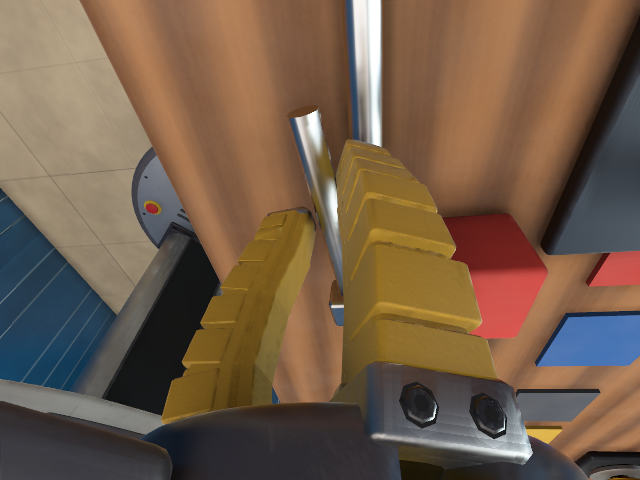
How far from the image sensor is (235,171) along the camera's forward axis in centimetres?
17.4

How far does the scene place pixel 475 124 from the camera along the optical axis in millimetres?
150

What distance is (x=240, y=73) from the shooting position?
0.141m

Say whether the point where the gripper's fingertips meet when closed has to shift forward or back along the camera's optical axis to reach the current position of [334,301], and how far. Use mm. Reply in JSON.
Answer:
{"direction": "forward", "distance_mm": 26}

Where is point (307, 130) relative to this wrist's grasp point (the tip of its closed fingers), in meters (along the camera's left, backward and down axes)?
(0.014, 0.029, -0.028)

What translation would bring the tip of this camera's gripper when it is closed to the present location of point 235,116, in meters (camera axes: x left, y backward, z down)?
(0.051, -0.013, -0.049)

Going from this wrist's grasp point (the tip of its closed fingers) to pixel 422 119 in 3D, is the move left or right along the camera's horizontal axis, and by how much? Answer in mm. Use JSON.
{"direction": "right", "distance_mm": 39}

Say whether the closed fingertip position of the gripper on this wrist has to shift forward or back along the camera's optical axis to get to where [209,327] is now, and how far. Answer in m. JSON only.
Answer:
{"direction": "back", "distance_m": 0.038}

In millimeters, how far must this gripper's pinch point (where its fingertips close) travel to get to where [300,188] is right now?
47

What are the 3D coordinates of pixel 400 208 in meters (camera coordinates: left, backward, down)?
(-0.017, -0.065, -0.006)

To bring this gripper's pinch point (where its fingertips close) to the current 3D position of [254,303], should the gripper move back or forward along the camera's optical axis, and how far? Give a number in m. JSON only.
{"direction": "back", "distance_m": 0.036}

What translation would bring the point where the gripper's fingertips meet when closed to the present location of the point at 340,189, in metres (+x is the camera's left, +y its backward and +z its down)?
(0.003, 0.033, -0.006)

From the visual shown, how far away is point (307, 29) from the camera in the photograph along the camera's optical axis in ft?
0.422

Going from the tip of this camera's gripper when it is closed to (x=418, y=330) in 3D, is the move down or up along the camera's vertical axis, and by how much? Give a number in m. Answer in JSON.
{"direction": "down", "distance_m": 0.023}

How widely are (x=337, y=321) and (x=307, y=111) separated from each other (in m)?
0.110

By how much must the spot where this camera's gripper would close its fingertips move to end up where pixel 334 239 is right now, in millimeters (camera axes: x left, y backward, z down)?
(3, -1, 11)

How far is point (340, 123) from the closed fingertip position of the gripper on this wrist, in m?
0.047

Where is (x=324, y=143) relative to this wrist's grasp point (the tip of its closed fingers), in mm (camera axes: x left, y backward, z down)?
(8, 23, -25)
